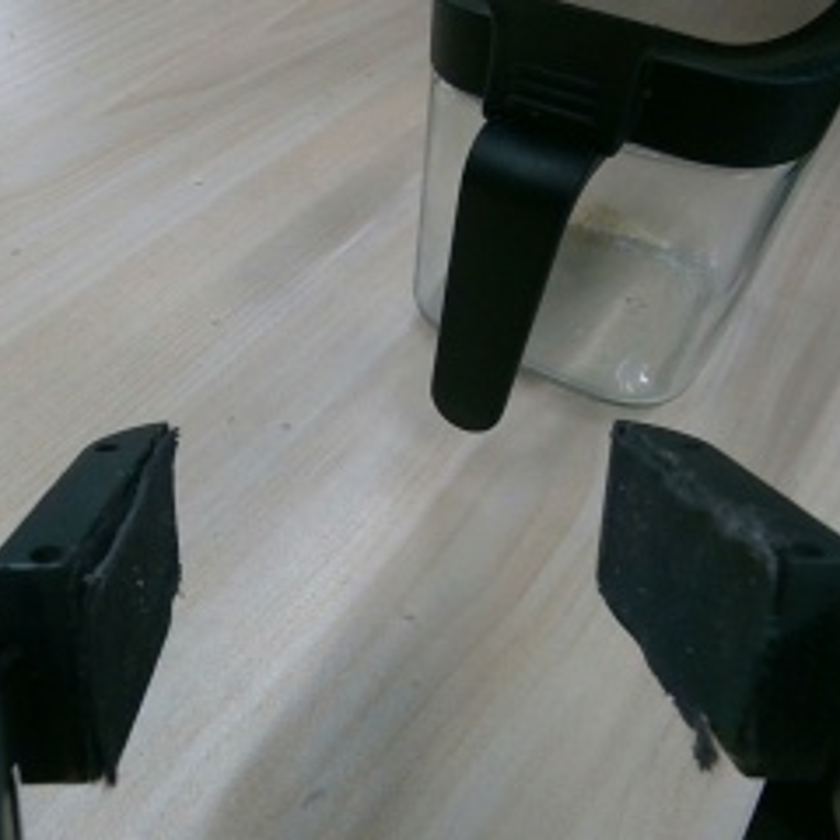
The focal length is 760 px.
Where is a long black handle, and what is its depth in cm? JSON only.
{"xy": [526, 176], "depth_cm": 12.0}
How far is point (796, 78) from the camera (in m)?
0.116
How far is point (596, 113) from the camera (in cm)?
11.5
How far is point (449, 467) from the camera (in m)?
0.173
